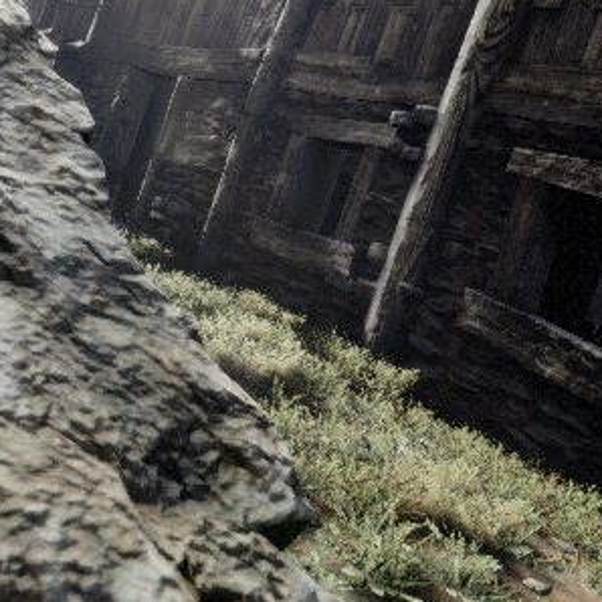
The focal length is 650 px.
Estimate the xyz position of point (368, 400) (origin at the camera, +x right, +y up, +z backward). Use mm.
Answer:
(446, -687, -4828)

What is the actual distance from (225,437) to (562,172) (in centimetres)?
430

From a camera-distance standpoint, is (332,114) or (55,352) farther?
(332,114)

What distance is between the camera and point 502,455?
438cm

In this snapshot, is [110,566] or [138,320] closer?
[110,566]

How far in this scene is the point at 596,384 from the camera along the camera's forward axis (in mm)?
4437

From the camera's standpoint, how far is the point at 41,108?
1.45 meters

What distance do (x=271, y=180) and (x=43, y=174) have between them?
5518 mm

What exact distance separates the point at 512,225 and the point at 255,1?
4462 millimetres

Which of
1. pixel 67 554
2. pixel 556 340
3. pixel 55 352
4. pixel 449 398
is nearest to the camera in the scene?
pixel 67 554

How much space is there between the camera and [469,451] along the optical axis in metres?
4.15

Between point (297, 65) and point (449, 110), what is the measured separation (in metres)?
2.02

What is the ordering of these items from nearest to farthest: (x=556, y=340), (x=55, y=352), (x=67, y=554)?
(x=67, y=554) → (x=55, y=352) → (x=556, y=340)

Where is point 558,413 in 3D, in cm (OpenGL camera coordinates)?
(164, -70, -462)

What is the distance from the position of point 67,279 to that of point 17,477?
43 cm

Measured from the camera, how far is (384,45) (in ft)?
20.1

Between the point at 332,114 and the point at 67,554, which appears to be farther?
the point at 332,114

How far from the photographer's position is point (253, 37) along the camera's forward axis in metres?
7.38

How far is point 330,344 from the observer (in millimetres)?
5037

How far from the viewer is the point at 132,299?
1161 mm

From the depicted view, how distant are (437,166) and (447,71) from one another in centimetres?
95

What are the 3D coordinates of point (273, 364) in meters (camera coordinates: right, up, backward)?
(-0.20, -0.39, -4.23)

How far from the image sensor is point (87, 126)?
1537 mm
